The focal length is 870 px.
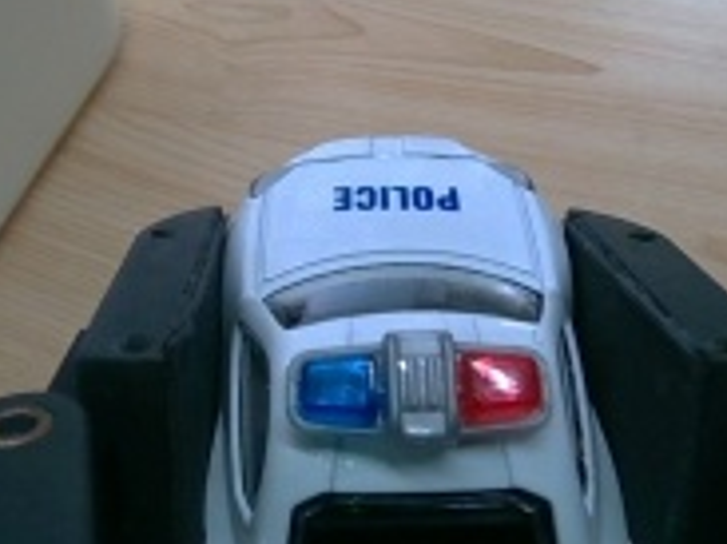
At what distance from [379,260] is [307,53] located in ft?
0.622

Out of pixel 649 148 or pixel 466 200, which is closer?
pixel 466 200

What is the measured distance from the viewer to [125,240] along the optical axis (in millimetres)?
232

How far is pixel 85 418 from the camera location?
0.229ft

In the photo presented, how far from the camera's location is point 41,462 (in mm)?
64

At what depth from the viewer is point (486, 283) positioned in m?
0.087

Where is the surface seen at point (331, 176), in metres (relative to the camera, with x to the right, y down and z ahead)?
(-0.004, -0.011, 0.095)

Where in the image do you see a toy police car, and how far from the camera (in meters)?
[407, 410], 0.077 meters

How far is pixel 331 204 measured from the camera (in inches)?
3.61

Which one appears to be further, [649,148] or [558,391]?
[649,148]

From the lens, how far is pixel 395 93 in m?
0.252

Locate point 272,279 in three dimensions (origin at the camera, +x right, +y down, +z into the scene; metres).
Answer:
(-0.009, 0.001, 0.087)

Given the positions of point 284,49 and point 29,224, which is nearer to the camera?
point 29,224

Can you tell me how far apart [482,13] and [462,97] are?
0.115 feet

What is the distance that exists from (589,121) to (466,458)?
0.179 metres

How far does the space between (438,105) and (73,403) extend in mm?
192

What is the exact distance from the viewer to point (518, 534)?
0.259 feet

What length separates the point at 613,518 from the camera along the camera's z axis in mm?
85
